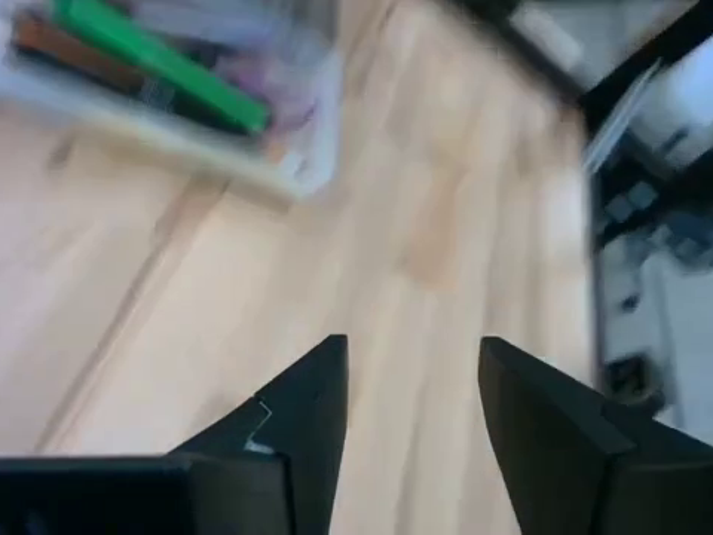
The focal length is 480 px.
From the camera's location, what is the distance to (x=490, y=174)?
477 mm

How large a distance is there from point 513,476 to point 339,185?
0.974ft

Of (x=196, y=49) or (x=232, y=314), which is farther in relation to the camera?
(x=196, y=49)

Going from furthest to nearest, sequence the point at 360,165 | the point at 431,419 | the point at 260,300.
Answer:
1. the point at 360,165
2. the point at 431,419
3. the point at 260,300

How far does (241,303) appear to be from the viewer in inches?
11.10

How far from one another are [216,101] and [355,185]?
4.67 inches

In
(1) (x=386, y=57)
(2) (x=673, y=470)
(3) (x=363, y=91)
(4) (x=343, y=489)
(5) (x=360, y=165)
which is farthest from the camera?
(1) (x=386, y=57)

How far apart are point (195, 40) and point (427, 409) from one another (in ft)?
0.969

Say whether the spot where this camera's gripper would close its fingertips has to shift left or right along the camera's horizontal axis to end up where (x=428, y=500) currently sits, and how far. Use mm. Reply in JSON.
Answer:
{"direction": "right", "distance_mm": 31}

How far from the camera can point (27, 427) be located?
20.7cm

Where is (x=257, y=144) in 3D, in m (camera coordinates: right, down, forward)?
(-0.066, -0.083, 0.328)

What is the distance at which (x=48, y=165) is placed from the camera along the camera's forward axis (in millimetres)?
259

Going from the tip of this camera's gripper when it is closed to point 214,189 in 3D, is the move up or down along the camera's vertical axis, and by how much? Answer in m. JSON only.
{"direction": "up", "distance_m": 0.069}

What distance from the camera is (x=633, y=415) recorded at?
0.068 metres

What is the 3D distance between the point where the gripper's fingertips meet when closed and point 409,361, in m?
0.224

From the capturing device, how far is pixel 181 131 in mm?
289

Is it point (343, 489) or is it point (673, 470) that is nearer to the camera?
point (673, 470)

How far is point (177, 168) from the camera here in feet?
0.974

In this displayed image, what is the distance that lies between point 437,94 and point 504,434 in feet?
1.476

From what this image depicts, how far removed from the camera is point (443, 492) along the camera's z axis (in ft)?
0.978

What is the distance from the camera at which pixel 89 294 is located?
0.243m

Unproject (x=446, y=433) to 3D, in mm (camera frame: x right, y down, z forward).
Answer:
(60, 111, 318)

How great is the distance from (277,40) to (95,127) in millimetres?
153

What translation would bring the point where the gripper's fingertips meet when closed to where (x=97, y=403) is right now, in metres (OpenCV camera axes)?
(-0.134, 0.043, 0.116)

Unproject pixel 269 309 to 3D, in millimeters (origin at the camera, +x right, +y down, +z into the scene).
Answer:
(-52, 25, 290)

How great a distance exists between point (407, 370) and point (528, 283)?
0.573 feet
